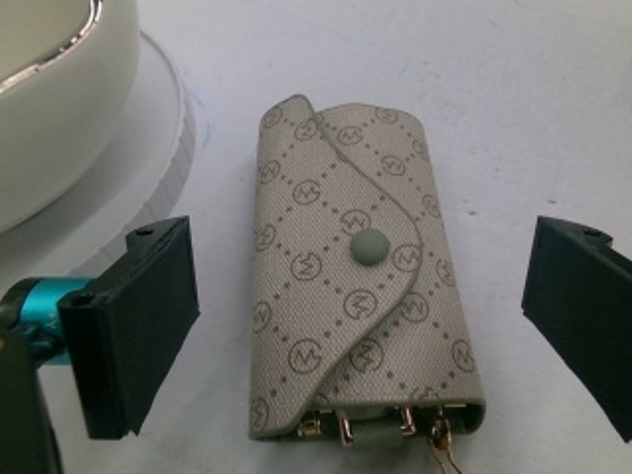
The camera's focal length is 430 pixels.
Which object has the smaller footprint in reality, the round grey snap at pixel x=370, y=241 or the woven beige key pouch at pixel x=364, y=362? The round grey snap
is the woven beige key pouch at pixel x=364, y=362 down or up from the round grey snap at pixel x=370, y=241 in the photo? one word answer Down
